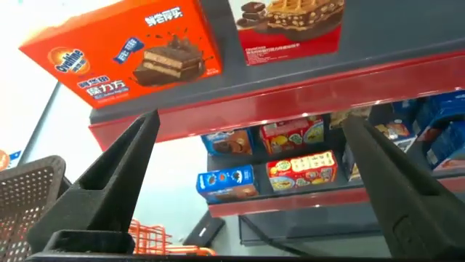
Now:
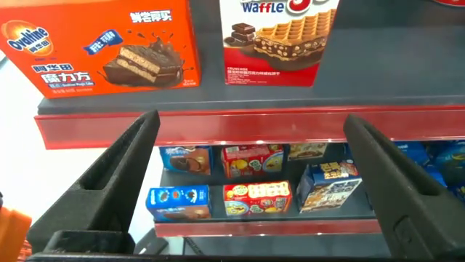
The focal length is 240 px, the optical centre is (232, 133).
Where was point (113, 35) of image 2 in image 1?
[135, 42]
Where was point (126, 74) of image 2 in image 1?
[153, 75]
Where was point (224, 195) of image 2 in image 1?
[268, 172]
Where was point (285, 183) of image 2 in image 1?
[329, 153]
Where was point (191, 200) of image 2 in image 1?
[237, 180]
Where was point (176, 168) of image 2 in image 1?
[219, 152]
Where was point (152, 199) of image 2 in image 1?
[202, 183]
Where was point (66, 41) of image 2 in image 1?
[98, 56]
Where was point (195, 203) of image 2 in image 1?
[241, 183]
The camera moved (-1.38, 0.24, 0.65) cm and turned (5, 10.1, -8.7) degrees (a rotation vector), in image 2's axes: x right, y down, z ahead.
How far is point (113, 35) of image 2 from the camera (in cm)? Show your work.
Same point in image 1: (135, 42)
Lens distortion: small
Corrected for the turn = (135, 42) rotated by (-5, -10.1, 8.7) degrees = (101, 41)
Parallax in x = 101 - 113 = -12 px
Pixels from centre = 101 - 232 = -131 px
Depth = (focal length * move right - pixels from centre * move ahead) / parallax = (240 * (-1.38) - (-131) * 0.65) / (-12) = (-331.2 - (-85.15)) / (-12) = -246.05 / (-12) = 20.5 cm
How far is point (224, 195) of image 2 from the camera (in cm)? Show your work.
Same point in image 1: (268, 172)
Lens distortion: small
Corrected for the turn = (268, 172) rotated by (-5, -10.1, 8.7) degrees = (218, 195)
Parallax in x = 218 - 224 = -6 px, too small to triangulate
Depth: about 51.7 cm
